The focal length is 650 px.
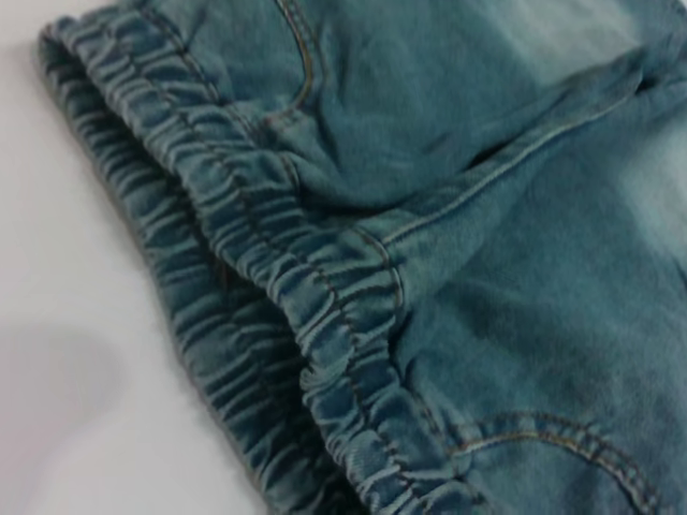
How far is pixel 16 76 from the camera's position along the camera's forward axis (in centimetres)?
23.3

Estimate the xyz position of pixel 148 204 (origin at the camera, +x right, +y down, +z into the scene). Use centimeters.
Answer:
(-6.4, -1.9, 22.3)

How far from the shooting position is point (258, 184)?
231mm

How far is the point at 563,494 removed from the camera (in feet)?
0.764

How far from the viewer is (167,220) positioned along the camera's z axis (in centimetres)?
22.3

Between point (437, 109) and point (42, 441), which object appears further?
point (437, 109)

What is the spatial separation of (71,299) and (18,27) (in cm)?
11.0

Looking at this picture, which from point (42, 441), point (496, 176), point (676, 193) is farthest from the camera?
point (676, 193)

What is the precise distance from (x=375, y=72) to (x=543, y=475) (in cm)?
19.1

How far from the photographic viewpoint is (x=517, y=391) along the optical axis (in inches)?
9.93

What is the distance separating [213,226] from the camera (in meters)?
0.222

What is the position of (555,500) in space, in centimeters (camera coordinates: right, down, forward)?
(7.6, 8.4, 23.1)

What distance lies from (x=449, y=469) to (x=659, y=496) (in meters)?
0.089

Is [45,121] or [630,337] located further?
[630,337]

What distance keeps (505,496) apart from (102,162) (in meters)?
0.179

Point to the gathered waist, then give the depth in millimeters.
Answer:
(269, 323), 220 millimeters

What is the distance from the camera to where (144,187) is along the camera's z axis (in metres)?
0.225

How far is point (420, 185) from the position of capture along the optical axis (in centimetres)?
27.8
